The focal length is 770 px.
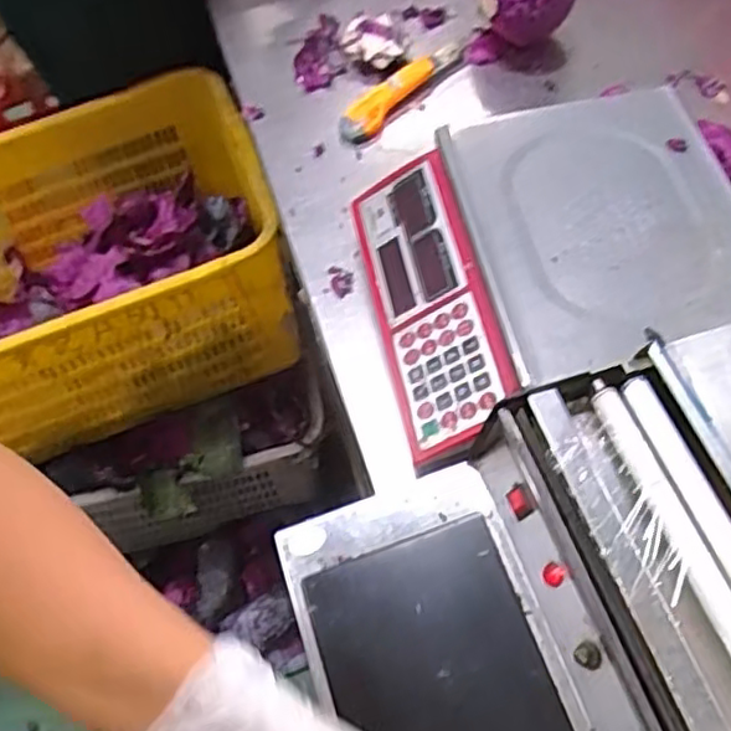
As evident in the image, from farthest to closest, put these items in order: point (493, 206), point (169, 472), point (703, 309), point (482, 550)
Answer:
point (169, 472) → point (493, 206) → point (703, 309) → point (482, 550)

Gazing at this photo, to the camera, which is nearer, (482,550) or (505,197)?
(482,550)

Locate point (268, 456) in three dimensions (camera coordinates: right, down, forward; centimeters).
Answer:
(-15.9, 15.3, 127.6)

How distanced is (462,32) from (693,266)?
0.537 meters

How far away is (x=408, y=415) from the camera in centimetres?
60.5

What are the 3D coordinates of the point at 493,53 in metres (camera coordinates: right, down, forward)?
(0.149, -0.352, 0.941)

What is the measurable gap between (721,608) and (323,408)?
963 millimetres

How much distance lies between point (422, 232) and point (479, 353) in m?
0.145

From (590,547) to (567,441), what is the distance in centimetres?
6.8

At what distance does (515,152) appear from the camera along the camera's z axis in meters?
0.681

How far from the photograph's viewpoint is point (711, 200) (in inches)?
24.75

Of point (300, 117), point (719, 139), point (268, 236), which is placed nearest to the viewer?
point (719, 139)

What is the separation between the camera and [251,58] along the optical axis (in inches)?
40.03

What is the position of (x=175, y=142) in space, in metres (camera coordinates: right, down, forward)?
(-0.310, -0.359, 1.357)

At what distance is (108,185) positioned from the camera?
1.470m

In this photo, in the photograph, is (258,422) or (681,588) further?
(258,422)

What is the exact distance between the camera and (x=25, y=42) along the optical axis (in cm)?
159.4

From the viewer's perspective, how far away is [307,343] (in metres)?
1.279

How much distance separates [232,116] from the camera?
129.6 cm

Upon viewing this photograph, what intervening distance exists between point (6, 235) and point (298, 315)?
628 mm

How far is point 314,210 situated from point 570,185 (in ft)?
0.942

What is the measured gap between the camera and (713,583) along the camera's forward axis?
38.2 cm

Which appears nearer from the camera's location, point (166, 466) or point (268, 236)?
point (268, 236)
